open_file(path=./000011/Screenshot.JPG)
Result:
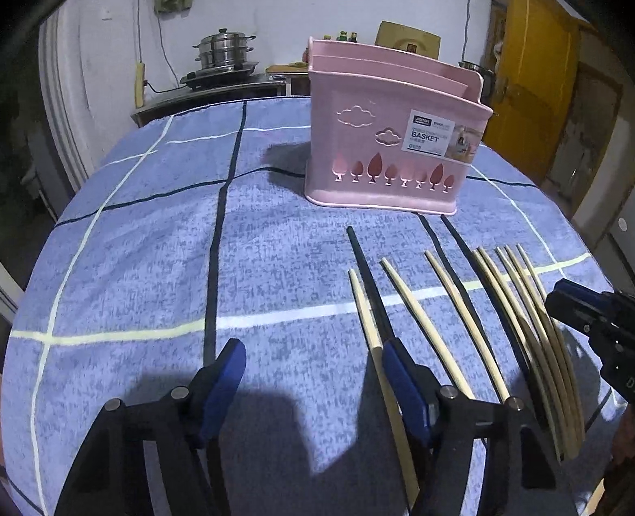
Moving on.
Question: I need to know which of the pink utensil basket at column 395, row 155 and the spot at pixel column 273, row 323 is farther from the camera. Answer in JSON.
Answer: {"answer": "pink utensil basket at column 395, row 155"}

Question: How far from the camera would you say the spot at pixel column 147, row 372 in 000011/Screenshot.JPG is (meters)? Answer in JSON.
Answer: {"answer_m": 0.102}

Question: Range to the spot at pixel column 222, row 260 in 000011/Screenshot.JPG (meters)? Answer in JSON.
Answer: {"answer_m": 0.155}

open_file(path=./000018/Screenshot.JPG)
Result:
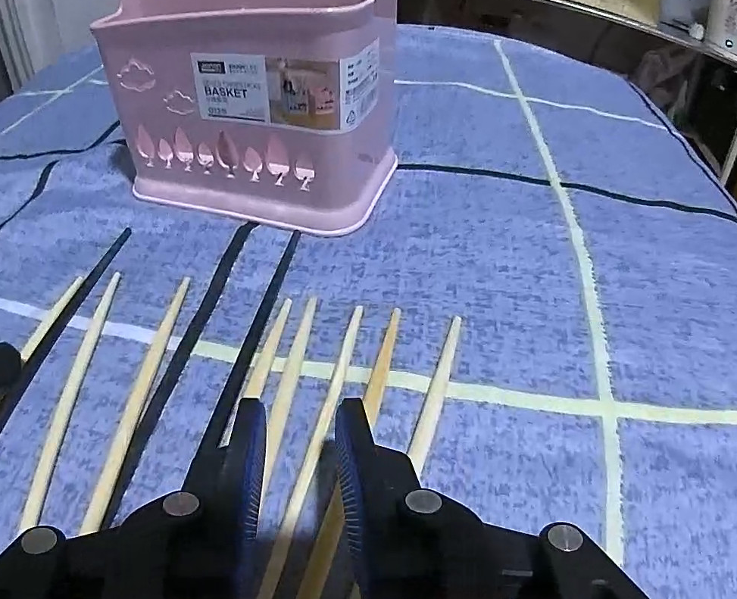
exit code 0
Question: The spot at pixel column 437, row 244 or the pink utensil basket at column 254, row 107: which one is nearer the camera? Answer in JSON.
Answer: {"answer": "pink utensil basket at column 254, row 107"}

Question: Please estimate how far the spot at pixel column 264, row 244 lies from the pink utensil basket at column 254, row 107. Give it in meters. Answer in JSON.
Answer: {"answer_m": 0.065}

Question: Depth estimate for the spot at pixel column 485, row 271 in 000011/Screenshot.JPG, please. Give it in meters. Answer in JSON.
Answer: {"answer_m": 0.163}

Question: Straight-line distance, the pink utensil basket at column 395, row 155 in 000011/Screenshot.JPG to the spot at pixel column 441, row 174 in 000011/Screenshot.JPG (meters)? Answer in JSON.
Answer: {"answer_m": 0.046}

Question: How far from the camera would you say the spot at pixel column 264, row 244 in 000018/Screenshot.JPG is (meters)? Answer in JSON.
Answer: {"answer_m": 0.217}

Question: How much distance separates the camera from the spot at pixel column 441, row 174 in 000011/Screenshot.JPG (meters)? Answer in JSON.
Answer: {"answer_m": 0.185}

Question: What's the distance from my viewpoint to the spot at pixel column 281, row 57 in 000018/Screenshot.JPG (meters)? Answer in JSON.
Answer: {"answer_m": 0.170}

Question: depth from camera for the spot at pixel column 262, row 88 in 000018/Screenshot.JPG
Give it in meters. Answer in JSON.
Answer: {"answer_m": 0.183}

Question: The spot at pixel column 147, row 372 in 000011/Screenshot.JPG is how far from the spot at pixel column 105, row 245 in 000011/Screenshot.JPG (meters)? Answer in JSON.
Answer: {"answer_m": 0.137}

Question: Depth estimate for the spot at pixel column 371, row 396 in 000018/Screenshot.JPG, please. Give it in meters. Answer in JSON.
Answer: {"answer_m": 0.161}

